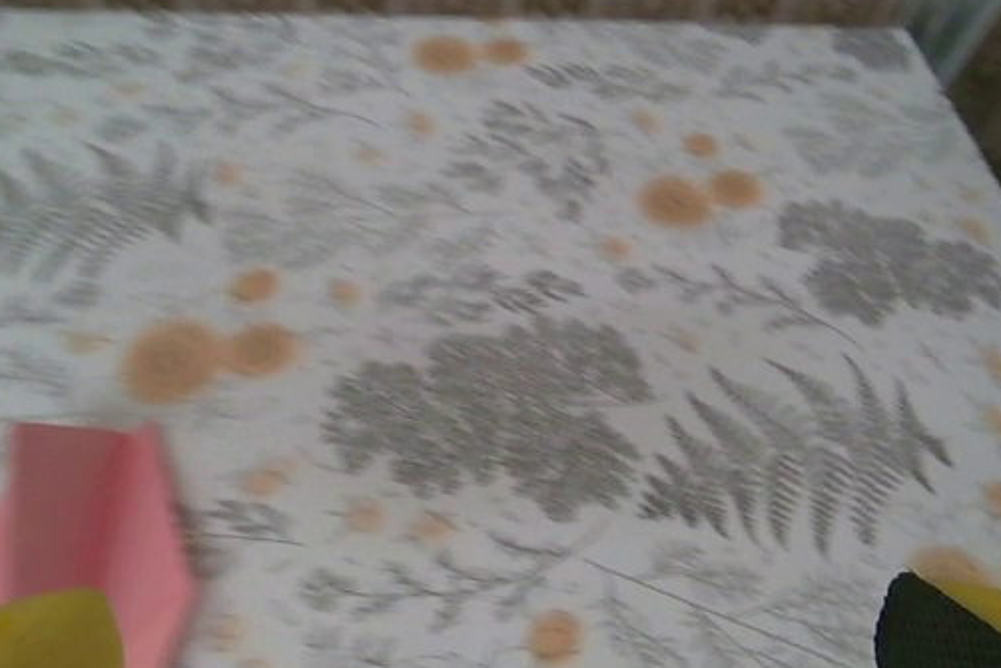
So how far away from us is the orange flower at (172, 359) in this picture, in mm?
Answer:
366 mm
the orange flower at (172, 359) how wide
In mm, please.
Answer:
44 mm
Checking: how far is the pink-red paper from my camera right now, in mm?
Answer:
303 mm
